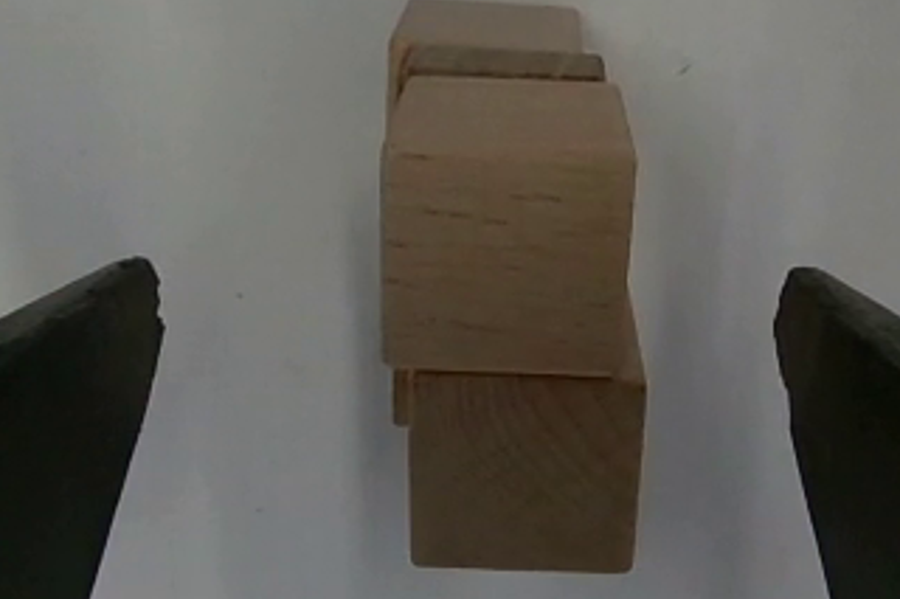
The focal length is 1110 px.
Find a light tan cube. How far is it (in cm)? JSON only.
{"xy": [510, 178], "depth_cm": 12.8}
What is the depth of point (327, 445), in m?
0.231
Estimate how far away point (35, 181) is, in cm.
21.2
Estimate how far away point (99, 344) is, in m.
0.129
